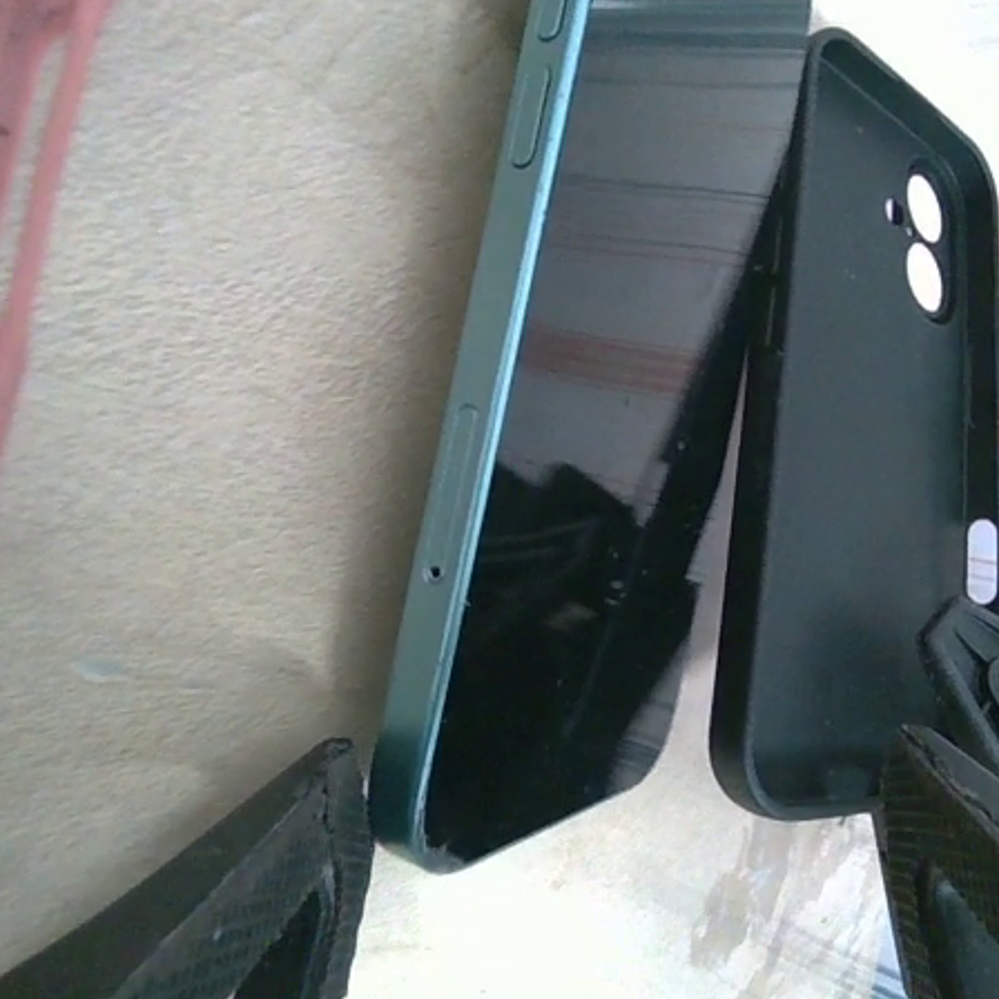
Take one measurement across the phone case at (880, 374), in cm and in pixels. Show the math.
Physical size ≈ 15.4 cm
Endpoints: (843, 812), (906, 83)
Size in the image = √((906 - 843)² + (812 - 83)²) = 732 px
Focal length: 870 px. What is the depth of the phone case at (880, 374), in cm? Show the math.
Distance = focal length · physical size / size in the image = 870 · 15.4 / 732 = 18.3 cm
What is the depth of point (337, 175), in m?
0.09
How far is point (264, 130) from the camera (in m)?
0.08
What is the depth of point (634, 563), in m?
0.13
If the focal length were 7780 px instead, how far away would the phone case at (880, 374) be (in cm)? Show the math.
Distance = focal length · physical size / size in the image = 7780 · 15.4 / 732 = 163.7 cm
